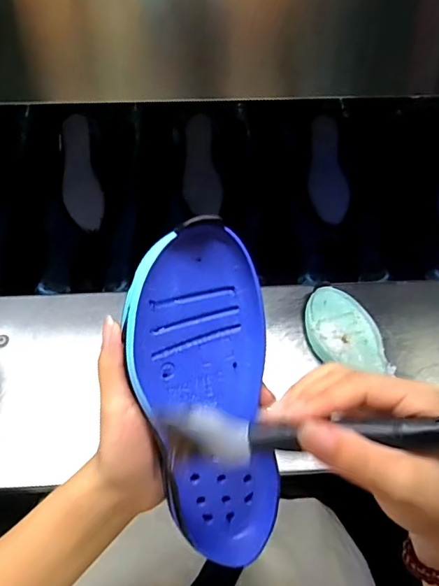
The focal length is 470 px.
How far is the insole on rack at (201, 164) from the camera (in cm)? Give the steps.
Edges: (201, 114), (201, 215)
Physical size: about 16.2 cm
Apparent size = 215 - 114 = 101 px
Depth = focal length * physical size / apparent size = 470 * 16.2 / 101 = 75.4 cm
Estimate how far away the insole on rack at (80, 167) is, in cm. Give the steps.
Edges: (67, 117), (91, 231)
Physical size: about 18.1 cm
Apparent size = sqrt((91 - 67)^2 + (231 - 117)^2) = 116 px
Depth = focal length * physical size / apparent size = 470 * 18.1 / 116 = 73.3 cm
